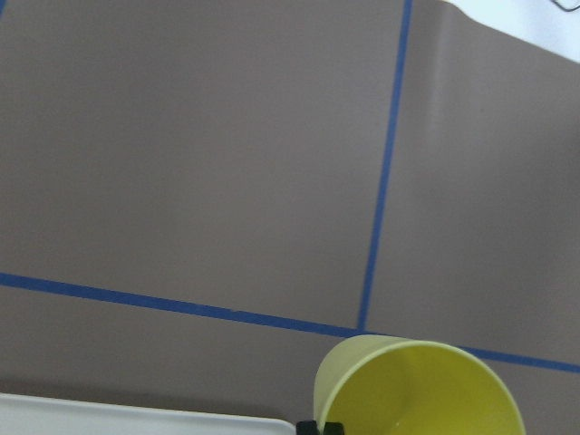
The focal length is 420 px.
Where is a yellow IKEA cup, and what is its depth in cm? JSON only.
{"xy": [428, 401], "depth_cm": 24.0}
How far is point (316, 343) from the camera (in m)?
0.42
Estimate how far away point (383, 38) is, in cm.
49.0
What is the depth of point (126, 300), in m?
0.37
